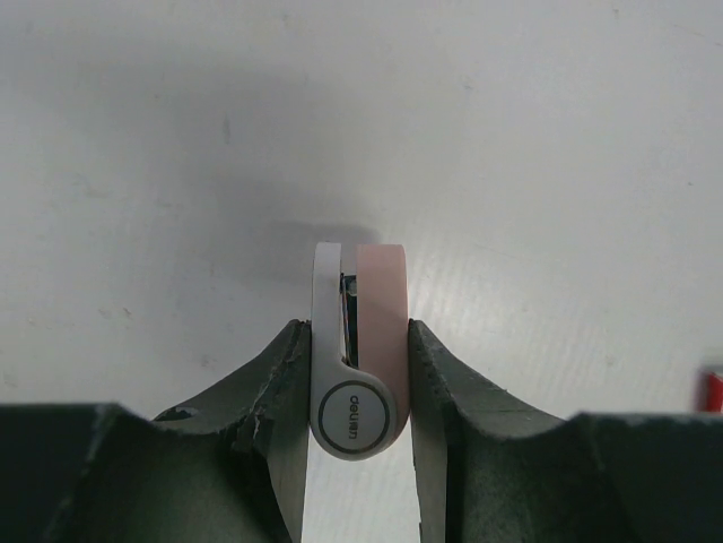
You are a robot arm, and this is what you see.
**Pick the nearer of the spot at pixel column 234, row 113 and the spot at pixel column 618, row 337.**
the spot at pixel column 234, row 113

**the camera and the spot at pixel column 635, row 352 less than 0.3 m apart?**
yes

**0.3 m — is the spot at pixel column 214, row 248 closer than that to the camera?**
yes

**How far is the spot at pixel column 288, row 184 away from the spot at pixel column 103, row 153 in m?**
approx. 0.065 m

**What distance separates the spot at pixel column 288, row 184 from the camera in m?**
approx. 0.165 m

**I'd like the distance from the camera to the spot at pixel column 103, row 153. Measure in m.**
approx. 0.155 m

**What's the distance from my viewpoint to the spot at pixel column 284, row 53 in m?**
approx. 0.159 m

